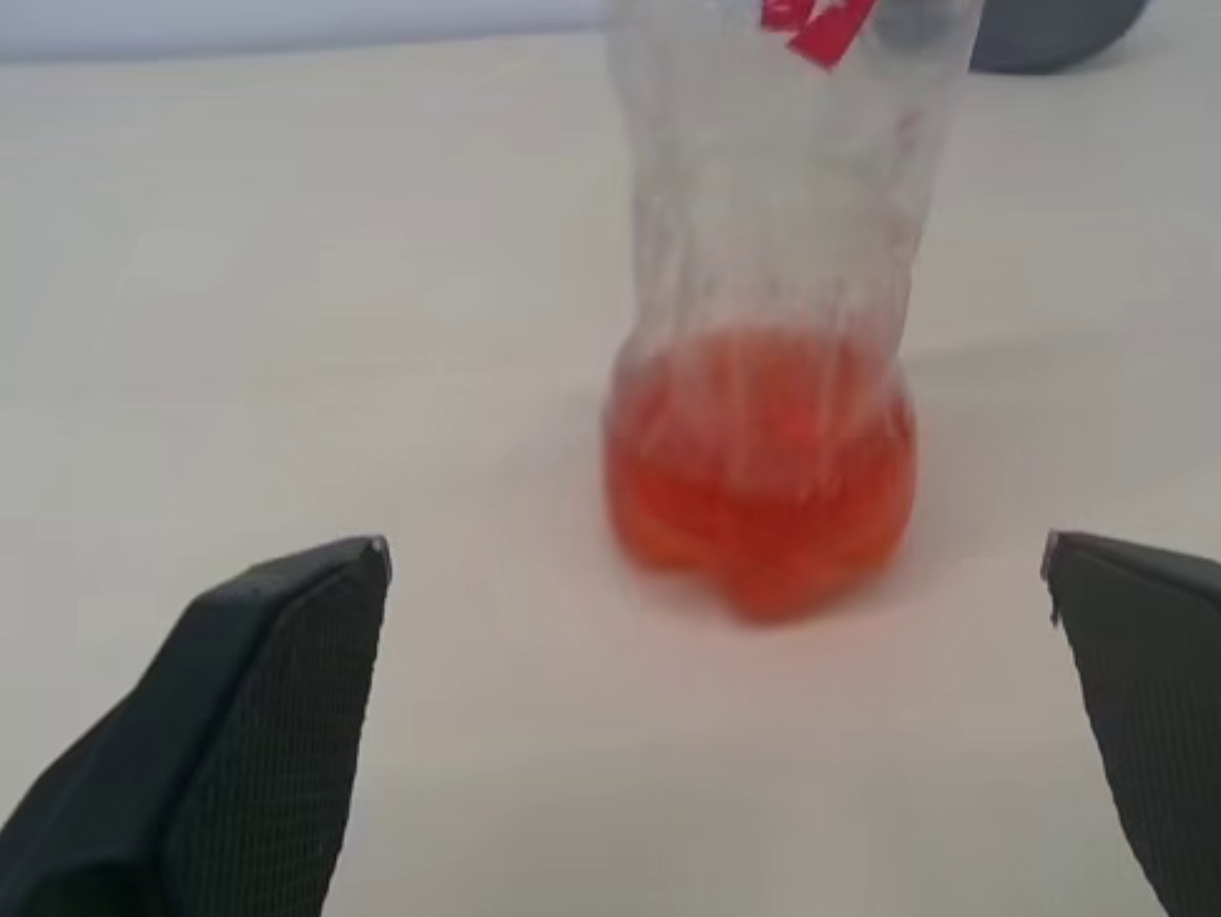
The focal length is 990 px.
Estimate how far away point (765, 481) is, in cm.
18.6
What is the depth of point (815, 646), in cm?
19.6
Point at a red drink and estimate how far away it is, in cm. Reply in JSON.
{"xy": [759, 478], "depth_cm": 18.6}
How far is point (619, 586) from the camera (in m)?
0.213
